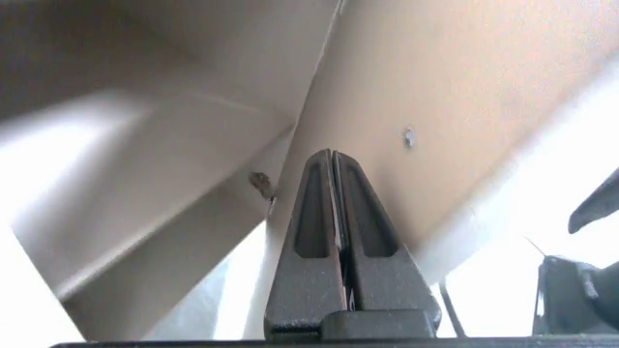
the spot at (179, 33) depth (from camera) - 21 in.
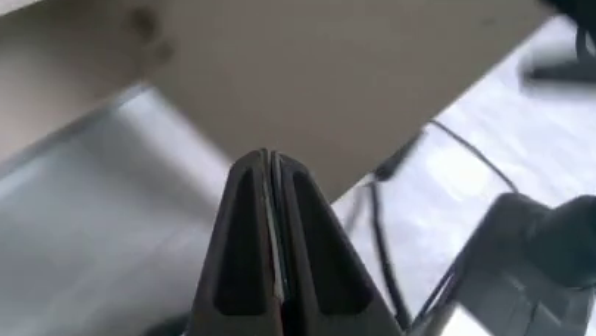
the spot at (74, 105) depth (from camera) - 30 in.
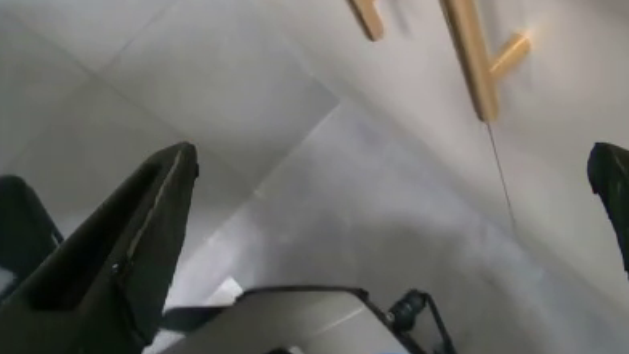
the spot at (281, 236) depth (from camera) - 36 in.
